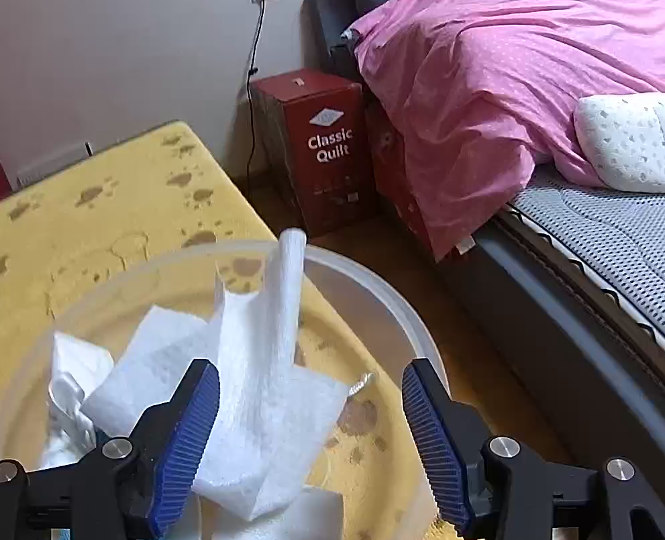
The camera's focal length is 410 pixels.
Query: Which is closer to the camera if you compare the surface at (x=510, y=284) and the surface at (x=166, y=335)?
Result: The surface at (x=166, y=335)
Query: Which is closer to the camera if you compare the surface at (x=603, y=408) and the surface at (x=121, y=257)?
Result: The surface at (x=121, y=257)
Query: Which is closer to the camera if you compare the surface at (x=192, y=141) and the surface at (x=455, y=86)?
Result: The surface at (x=192, y=141)
Query: What's the straight distance from the surface at (x=510, y=284) over to the surface at (x=192, y=141)?
Result: About 69.4 cm
